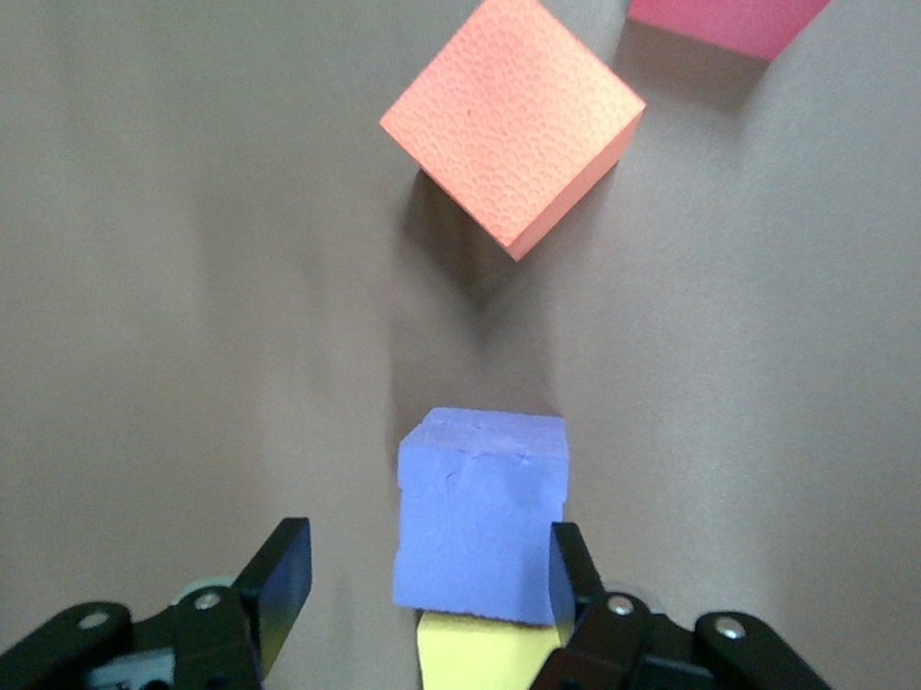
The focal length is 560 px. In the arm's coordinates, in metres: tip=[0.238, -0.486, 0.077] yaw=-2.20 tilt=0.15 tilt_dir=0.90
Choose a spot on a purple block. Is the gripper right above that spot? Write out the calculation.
Purple block: at (484, 475)
Spot straight below the gripper: (443, 533)
Gap right in the picture ≈ 0.014 m
Gap up in the picture ≈ 0.020 m
Picture right, in the arm's axes = (cos(yaw), sin(yaw)) = (cos(-2.20), sin(-2.20)) = (-0.589, -0.808)
Picture up, in the arm's axes = (-sin(yaw), cos(yaw)) = (0.808, -0.589)
Move = gap right × picture right + gap up × picture up = 0.014 × (-0.589, -0.808) + 0.020 × (0.808, -0.589) = (0.008, -0.023) m
Goal = tip + move = (0.238, -0.486) + (0.008, -0.023) = (0.246, -0.509) m
Distance to move = √(0.008² + (-0.023)²) = 0.024 m
Lined up (within 0.02 m)? 0.024 ≥ 0.02, so no
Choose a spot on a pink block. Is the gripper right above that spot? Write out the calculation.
Pink block: at (515, 118)
Spot straight below the gripper: (443, 533)
Gap right in the picture ≈ 0.026 m
Gap up in the picture ≈ 0.133 m
Picture right, in the arm's axes = (cos(yaw), sin(yaw)) = (cos(-2.20), sin(-2.20)) = (-0.589, -0.808)
Picture up, in the arm's axes = (-sin(yaw), cos(yaw)) = (0.808, -0.589)
Move = gap right × picture right + gap up × picture up = 0.026 × (-0.589, -0.808) + 0.133 × (0.808, -0.589) = (0.092, -0.099) m
Goal = tip + move = (0.238, -0.486) + (0.092, -0.099) = (0.330, -0.585) m
Distance to move = √(0.092² + (-0.099)²) = 0.135 m
Lined up (within 0.02 m)? 0.135 ≥ 0.02, so no
